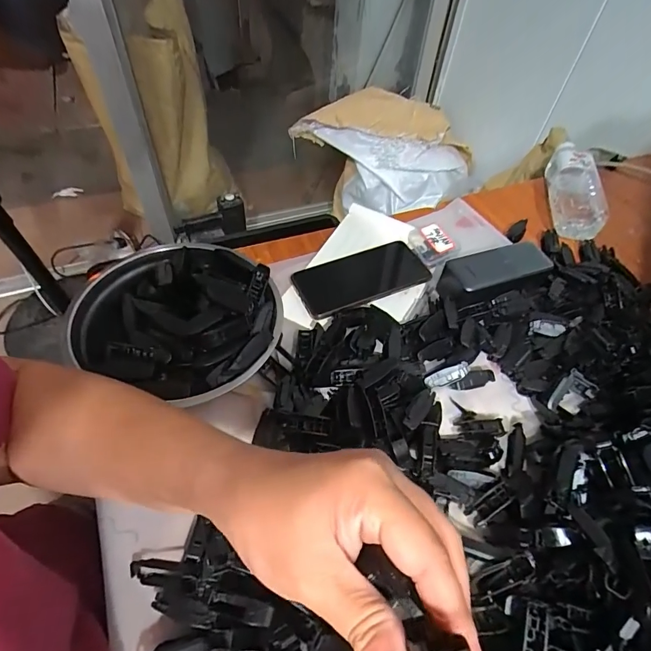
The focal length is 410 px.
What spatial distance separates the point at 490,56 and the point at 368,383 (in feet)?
3.988

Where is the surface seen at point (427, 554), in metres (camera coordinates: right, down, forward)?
(0.038, 0.086, 0.154)

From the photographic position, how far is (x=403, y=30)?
112.8 cm

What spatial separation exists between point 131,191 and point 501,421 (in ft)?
4.361

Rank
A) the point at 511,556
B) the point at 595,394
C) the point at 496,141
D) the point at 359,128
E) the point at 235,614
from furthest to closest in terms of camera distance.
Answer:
the point at 496,141 → the point at 359,128 → the point at 595,394 → the point at 511,556 → the point at 235,614

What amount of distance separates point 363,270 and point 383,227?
0.066m

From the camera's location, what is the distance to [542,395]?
1.396ft

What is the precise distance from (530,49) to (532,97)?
7.30 inches

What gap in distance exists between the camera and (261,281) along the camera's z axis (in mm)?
433

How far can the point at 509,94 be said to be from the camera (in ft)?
4.368

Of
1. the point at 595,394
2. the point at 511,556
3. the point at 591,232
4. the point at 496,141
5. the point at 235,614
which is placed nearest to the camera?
the point at 235,614

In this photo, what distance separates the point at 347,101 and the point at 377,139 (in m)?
0.150

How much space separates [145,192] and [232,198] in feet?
1.119

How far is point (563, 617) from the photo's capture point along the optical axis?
296 mm

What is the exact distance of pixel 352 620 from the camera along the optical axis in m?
0.151

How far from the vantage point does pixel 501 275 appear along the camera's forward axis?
48.8 centimetres

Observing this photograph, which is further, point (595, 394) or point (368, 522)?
point (595, 394)

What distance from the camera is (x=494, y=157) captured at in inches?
61.17

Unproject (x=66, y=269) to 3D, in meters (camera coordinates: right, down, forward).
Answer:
(-0.780, -0.170, 1.233)

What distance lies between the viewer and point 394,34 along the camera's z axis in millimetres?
1129

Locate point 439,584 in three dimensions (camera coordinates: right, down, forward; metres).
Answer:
(0.042, 0.095, 0.150)

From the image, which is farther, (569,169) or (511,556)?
(569,169)

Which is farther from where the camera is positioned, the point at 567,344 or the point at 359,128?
the point at 359,128
